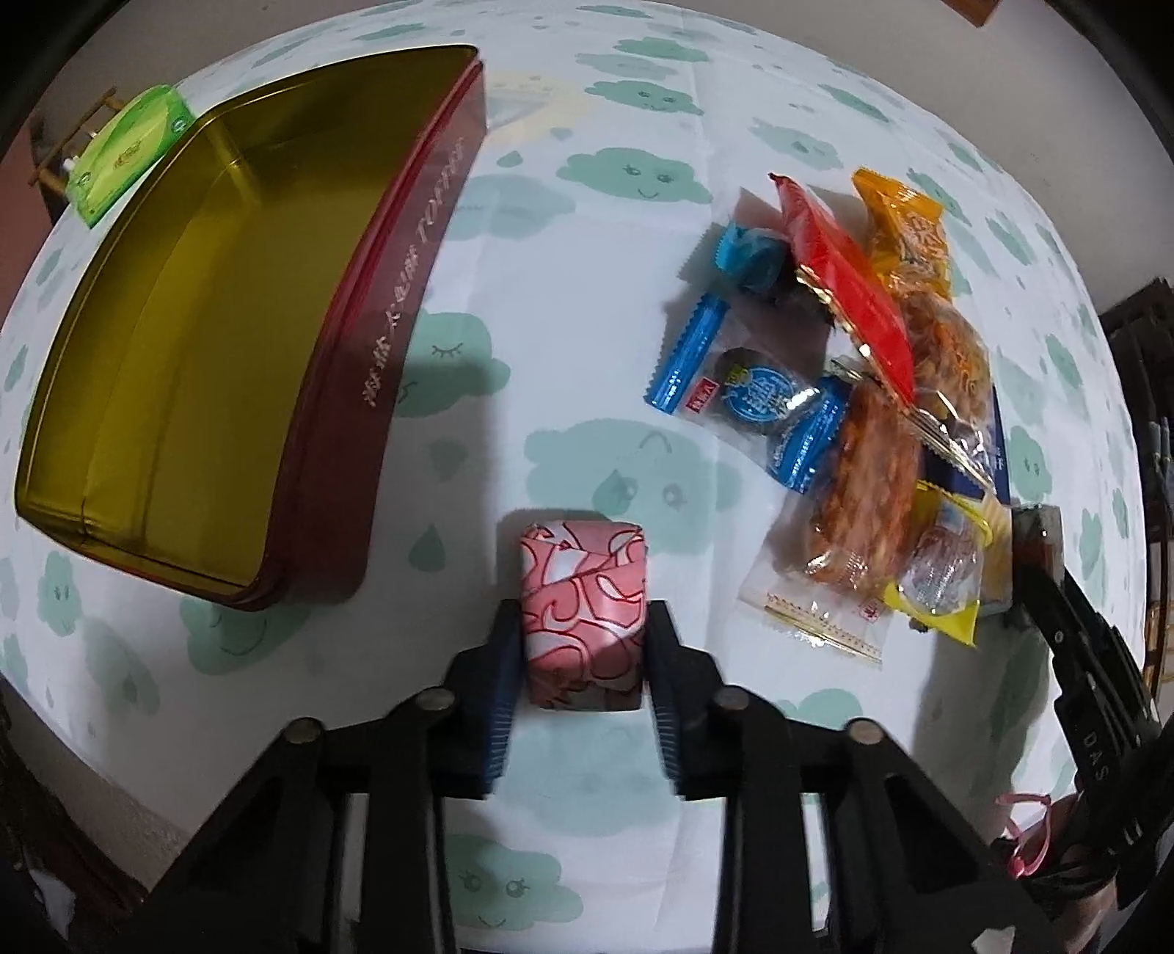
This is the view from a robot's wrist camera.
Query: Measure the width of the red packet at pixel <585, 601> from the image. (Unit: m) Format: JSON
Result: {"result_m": 0.031}
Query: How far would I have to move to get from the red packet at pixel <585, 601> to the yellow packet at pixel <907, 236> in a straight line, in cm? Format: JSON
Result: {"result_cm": 22.0}
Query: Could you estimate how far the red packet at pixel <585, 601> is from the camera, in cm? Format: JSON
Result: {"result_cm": 11.0}
